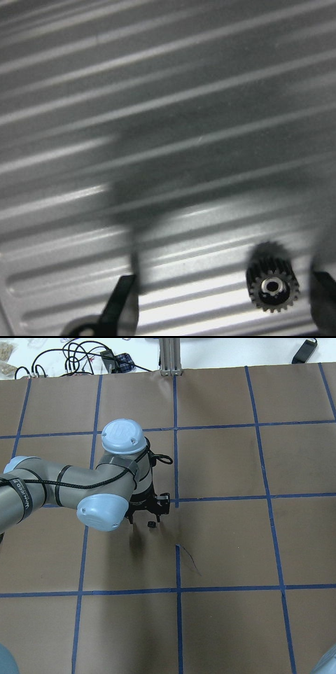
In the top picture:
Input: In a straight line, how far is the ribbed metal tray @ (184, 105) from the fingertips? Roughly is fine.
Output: 0.09 m
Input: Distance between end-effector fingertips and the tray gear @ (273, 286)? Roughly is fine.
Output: 0.03 m
